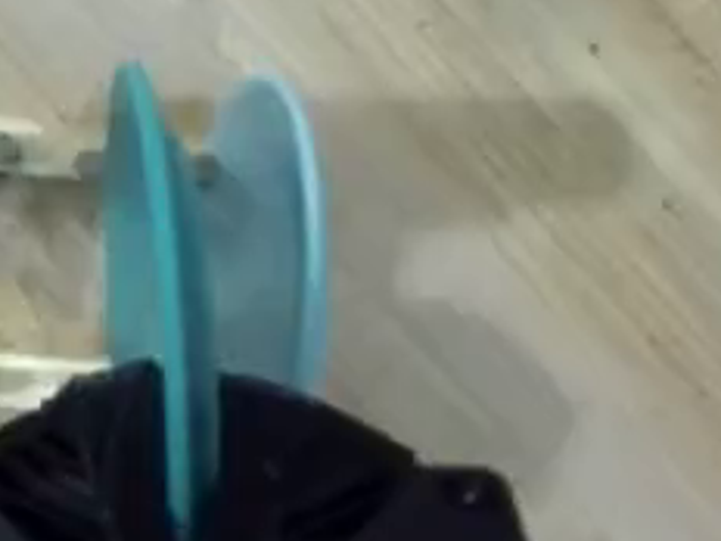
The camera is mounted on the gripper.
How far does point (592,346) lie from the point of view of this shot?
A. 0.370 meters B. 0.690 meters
A
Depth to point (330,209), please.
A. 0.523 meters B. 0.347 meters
B
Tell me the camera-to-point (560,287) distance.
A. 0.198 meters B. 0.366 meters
B
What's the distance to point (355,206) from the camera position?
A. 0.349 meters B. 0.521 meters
A
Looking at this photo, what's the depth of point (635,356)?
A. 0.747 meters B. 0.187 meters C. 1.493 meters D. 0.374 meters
D
